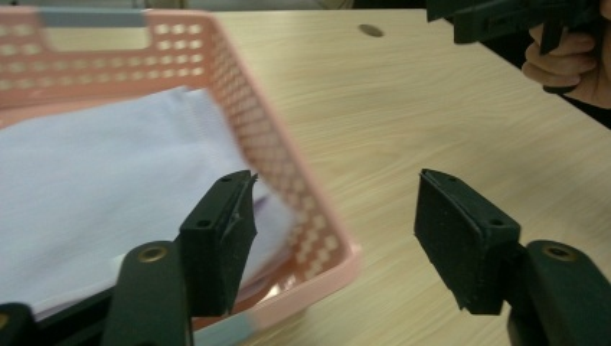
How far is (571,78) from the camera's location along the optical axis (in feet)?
0.941

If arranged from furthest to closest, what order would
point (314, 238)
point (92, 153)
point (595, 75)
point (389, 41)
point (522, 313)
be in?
point (389, 41) → point (595, 75) → point (92, 153) → point (314, 238) → point (522, 313)

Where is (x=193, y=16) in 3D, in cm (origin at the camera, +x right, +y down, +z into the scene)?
(-10.9, -15.2, 30.2)

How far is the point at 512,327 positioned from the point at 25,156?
1.012ft

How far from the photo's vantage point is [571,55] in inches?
10.85

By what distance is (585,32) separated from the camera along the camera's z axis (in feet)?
0.863

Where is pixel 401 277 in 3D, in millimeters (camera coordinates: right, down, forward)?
(80, 87, 260)

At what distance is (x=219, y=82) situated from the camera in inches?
12.53

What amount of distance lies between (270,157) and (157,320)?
19.8cm

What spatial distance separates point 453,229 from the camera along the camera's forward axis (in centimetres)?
8.0

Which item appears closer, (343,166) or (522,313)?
(522,313)

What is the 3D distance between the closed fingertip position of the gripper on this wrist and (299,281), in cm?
14.9

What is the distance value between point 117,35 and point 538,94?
669 mm

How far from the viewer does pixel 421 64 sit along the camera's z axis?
1.728 feet

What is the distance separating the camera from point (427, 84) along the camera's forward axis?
0.487 meters

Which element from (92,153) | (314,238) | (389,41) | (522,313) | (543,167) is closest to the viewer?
(522,313)

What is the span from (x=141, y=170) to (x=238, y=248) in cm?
19.5

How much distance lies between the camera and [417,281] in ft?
0.855

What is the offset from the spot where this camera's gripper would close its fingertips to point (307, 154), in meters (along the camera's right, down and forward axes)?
(-0.003, -0.015, 0.223)

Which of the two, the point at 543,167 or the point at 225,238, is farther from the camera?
the point at 543,167

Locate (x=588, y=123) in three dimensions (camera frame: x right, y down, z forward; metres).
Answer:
(0.472, -0.083, 0.518)

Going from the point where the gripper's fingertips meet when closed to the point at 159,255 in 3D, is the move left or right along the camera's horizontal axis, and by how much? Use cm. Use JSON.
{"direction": "left", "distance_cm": 3.4}

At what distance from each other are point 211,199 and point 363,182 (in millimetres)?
258

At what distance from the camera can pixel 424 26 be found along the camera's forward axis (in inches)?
25.33

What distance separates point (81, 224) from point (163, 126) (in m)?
0.100

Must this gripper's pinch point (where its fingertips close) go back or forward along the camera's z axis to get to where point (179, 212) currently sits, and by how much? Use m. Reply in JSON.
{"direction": "forward", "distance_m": 0.113}
